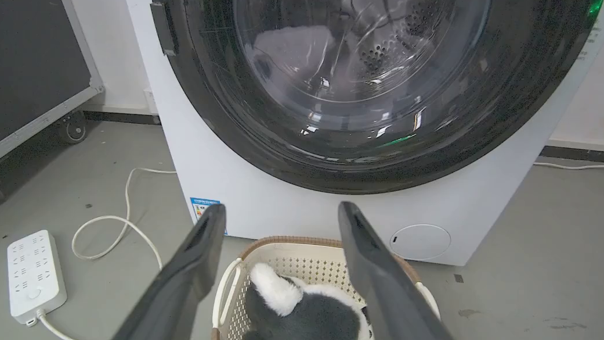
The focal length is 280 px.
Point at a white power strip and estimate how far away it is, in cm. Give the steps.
Position in the image: (38, 292)
Opposite edges: (9, 284), (60, 272)
Size in pixels = sqrt((60 - 9)^2 + (284 - 272)^2) = 52 px
Real size: about 10.9 cm
Distance from the camera = focal length * real size / size in pixels = 280 * 10.9 / 52 = 58.7 cm
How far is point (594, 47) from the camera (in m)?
0.31
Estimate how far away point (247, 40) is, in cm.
39.8
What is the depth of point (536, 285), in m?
0.59
